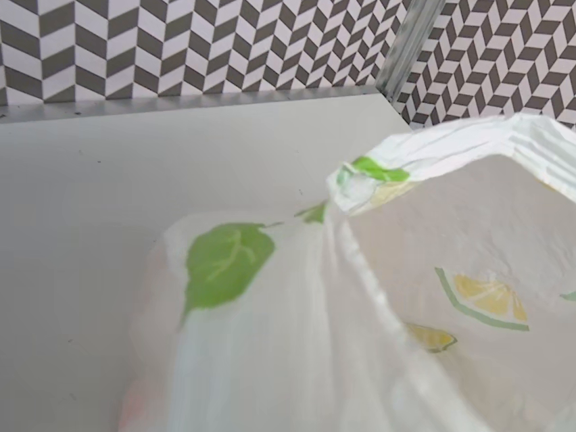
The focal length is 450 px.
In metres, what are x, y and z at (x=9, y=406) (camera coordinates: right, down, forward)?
(-0.160, 0.111, 0.348)

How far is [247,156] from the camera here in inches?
21.02

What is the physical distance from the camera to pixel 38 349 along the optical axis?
1.225 ft

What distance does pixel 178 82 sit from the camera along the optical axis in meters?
0.566

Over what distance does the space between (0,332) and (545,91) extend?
2.004 ft

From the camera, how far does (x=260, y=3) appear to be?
0.540 metres

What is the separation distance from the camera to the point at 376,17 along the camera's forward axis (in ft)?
2.122

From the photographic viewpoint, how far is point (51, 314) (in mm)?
391

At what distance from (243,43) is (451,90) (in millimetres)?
318

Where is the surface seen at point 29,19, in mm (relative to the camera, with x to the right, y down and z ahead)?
(-191, -146, 457)

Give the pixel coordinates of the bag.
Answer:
[387,390]

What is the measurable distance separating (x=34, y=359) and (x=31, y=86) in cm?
23.7

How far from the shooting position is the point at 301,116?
60.8cm

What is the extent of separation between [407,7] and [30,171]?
19.47 inches

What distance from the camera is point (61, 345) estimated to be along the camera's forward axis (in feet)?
1.239

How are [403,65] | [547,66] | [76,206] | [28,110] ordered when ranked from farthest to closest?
1. [403,65]
2. [547,66]
3. [28,110]
4. [76,206]

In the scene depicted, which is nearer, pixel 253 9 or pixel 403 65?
pixel 253 9

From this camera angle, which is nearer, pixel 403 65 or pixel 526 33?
pixel 526 33
